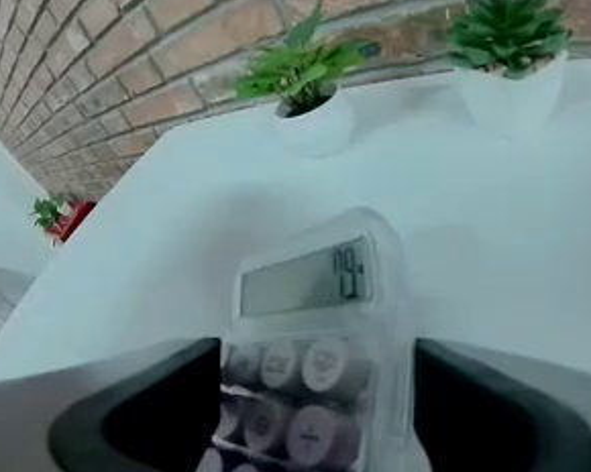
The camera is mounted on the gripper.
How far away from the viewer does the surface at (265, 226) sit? 22.5 centimetres
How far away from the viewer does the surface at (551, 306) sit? 10.8 centimetres
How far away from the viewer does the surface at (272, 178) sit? 25.8 centimetres
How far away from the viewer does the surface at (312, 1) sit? 23.3 centimetres
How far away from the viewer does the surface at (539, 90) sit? 13.2 centimetres
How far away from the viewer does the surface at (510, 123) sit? 15.6 centimetres
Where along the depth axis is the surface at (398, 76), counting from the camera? 26.2 centimetres
